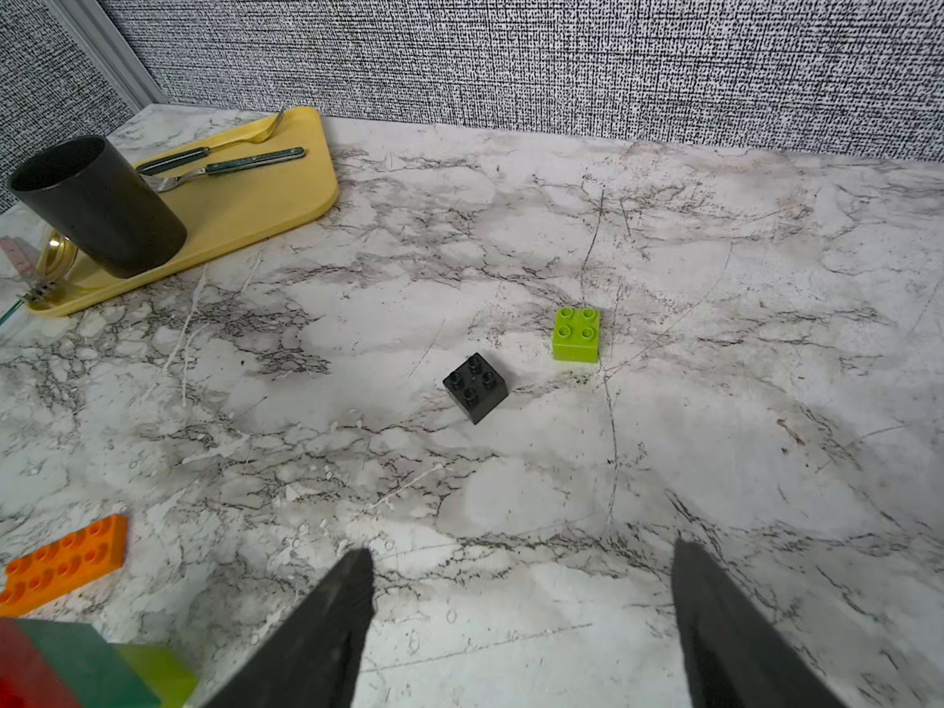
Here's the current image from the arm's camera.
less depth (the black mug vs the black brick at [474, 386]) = the black brick
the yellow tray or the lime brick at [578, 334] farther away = the yellow tray
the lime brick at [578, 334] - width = 1.3 inches
